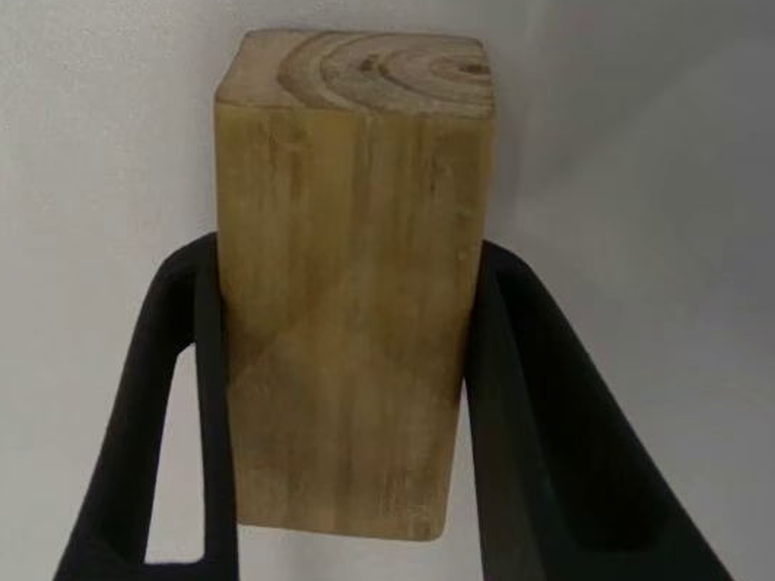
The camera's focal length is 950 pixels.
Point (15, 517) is 0.0 in above the table.
